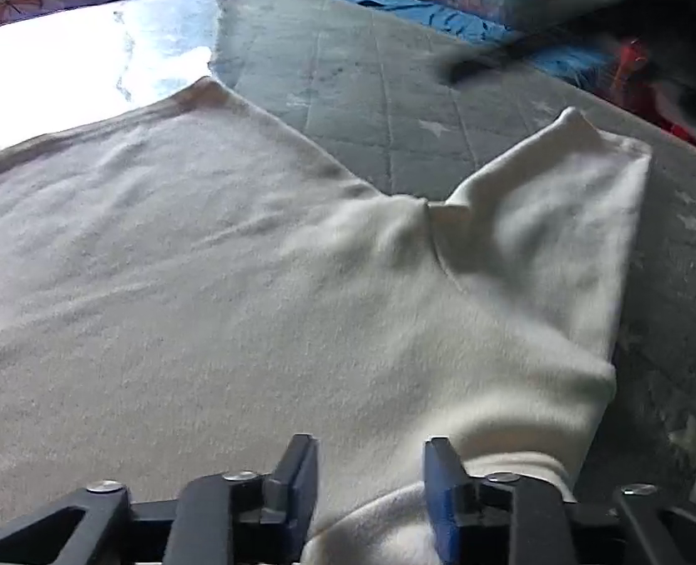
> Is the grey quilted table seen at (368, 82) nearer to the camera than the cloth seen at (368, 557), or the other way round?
the cloth
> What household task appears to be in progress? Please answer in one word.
Folding
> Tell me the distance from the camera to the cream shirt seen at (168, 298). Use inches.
9.2 in
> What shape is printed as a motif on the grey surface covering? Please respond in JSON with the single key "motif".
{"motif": "star"}
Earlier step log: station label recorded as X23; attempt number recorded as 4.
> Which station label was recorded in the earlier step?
Station label X23.
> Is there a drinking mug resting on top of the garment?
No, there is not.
